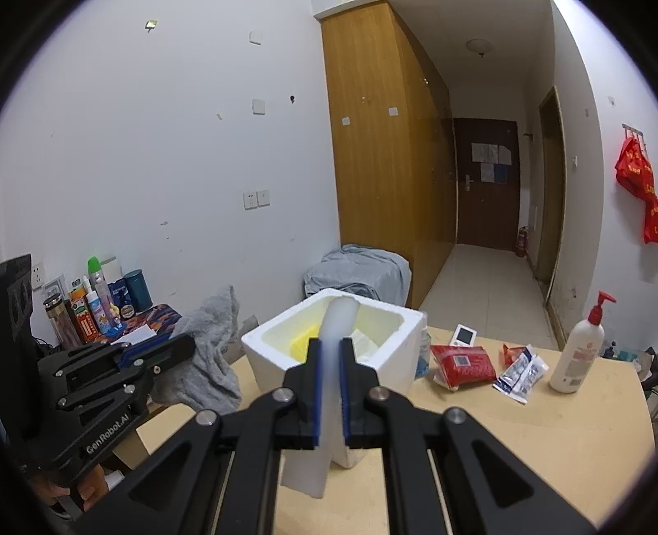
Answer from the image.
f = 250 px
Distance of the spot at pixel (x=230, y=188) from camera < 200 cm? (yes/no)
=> Yes
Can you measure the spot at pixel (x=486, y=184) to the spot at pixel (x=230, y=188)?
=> 362 cm
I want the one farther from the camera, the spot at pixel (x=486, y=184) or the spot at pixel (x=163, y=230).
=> The spot at pixel (x=486, y=184)
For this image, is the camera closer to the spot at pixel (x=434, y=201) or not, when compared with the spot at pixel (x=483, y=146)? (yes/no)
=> Yes
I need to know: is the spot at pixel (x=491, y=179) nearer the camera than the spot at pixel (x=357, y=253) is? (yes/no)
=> No
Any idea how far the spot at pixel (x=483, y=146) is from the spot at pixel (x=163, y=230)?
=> 403 cm
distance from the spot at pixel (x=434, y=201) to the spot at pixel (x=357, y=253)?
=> 92 cm
